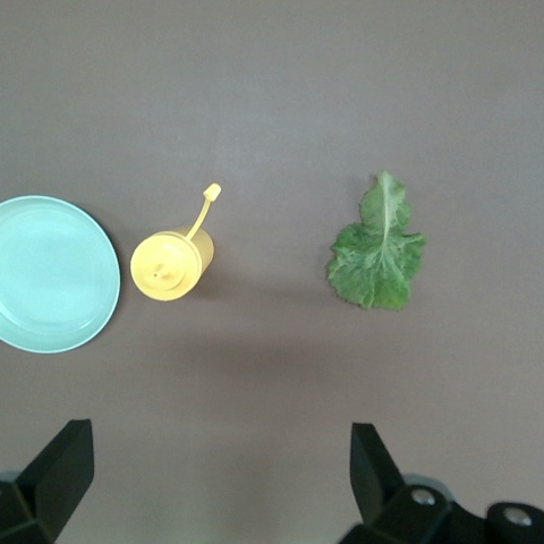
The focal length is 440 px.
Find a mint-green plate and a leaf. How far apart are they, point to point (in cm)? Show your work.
Mint-green plate: pixel (40, 265), depth: about 55.8 cm
Leaf: pixel (374, 263), depth: about 55.0 cm
Offset across the image: about 42.4 cm
Depth offset = 55.8 - 55.0 = 0.8 cm
Straight-line distance = sqrt(offset across the image^2 + depth offset^2) = sqrt(42.4^2 + 0.8^2) = 42.4 cm
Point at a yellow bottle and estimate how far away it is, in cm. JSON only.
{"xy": [168, 263], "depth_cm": 39.1}
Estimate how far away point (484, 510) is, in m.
0.621
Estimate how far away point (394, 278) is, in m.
0.552
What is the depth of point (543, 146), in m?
0.545
